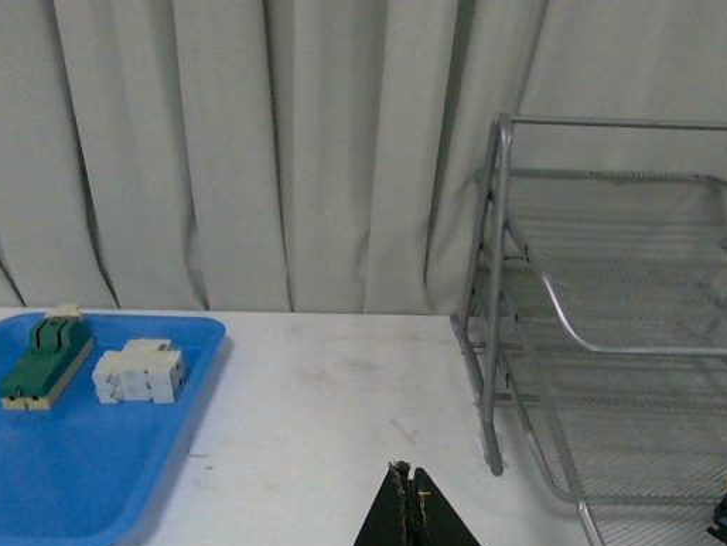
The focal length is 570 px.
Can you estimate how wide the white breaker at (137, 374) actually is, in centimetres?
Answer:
About 8.4 cm, judging by the image.
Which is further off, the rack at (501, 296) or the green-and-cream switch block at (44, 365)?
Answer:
The green-and-cream switch block, it's more distant.
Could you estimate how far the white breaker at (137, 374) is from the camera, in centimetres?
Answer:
That's 54.3 cm.
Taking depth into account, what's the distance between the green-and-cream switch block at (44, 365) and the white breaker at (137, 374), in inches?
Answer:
approx 4.0 in
